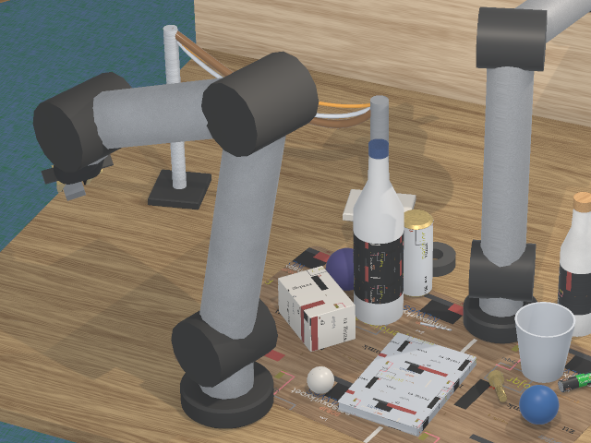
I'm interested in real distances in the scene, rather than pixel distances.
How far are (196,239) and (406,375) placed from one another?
1.662 ft

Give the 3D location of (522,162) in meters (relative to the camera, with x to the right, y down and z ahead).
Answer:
(0.327, -0.085, 3.171)

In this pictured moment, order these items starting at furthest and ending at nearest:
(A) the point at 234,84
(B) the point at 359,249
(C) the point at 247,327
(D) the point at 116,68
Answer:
(D) the point at 116,68
(B) the point at 359,249
(C) the point at 247,327
(A) the point at 234,84

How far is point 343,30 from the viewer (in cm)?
393.8

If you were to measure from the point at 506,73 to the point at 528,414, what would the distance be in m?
0.48

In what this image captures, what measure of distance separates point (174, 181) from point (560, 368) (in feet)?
2.57

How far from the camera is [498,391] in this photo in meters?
3.18

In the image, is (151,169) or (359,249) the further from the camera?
(151,169)

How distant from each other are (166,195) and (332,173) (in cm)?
28.9

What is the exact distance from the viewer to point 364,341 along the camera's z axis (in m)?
3.32

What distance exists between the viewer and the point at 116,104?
2.93 metres

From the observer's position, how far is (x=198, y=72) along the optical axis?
401.4 cm

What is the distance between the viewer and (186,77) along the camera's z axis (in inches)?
157.40

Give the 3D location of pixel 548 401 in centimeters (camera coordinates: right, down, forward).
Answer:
(35.7, 25.4, 310.8)

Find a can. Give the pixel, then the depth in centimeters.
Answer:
[417, 253], 335.8 centimeters

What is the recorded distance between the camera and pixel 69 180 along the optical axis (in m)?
3.15

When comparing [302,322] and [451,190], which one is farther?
[451,190]

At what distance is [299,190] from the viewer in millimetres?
3673

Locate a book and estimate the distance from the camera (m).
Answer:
(407, 384), 3.202 m
